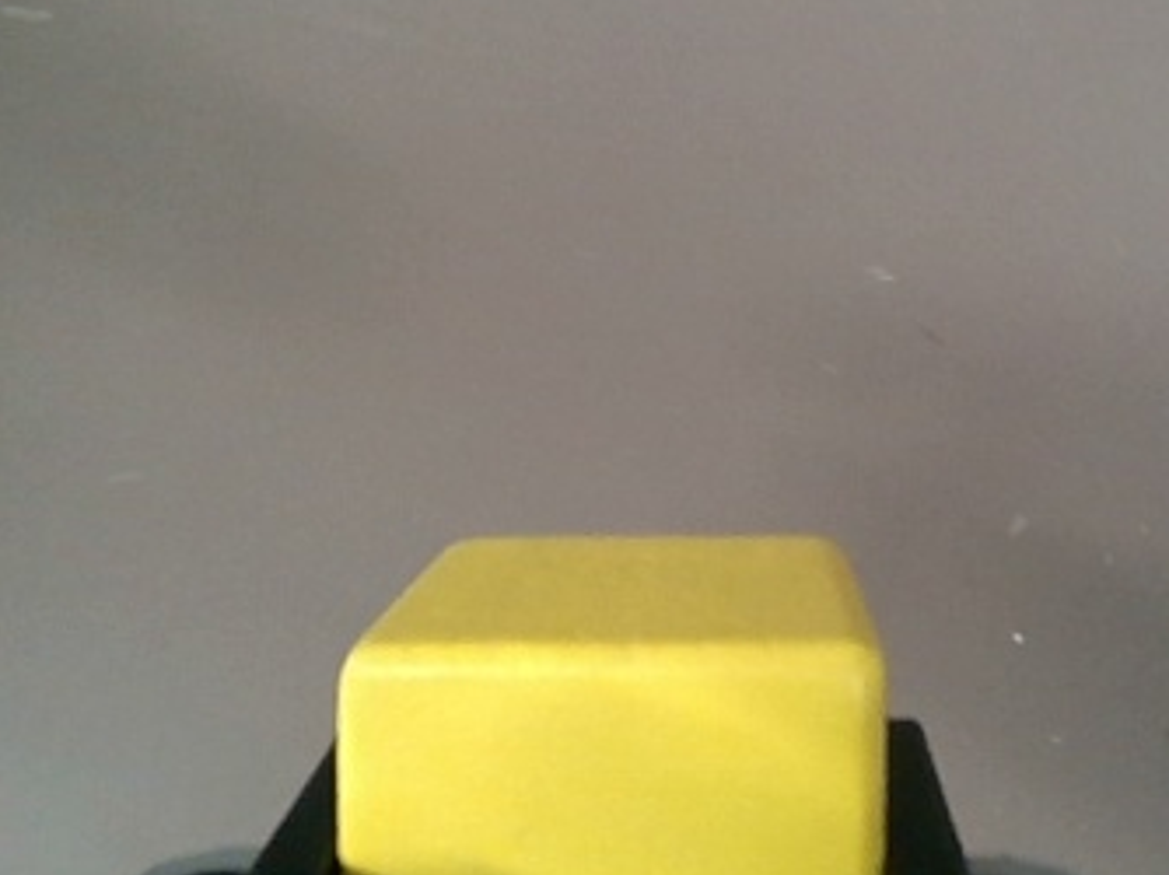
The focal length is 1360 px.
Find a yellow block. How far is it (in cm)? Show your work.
Pixel: (610, 757)
Edges: (341, 836), (883, 836)
Size in the image = 883 - 341 = 542 px
Physical size ≈ 4.9 cm
Depth = focal length * physical size / size in the image = 1360 * 4.9 / 542 = 12.3 cm
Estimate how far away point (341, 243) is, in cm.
40.5
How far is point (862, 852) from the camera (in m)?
0.12
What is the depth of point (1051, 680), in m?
0.41
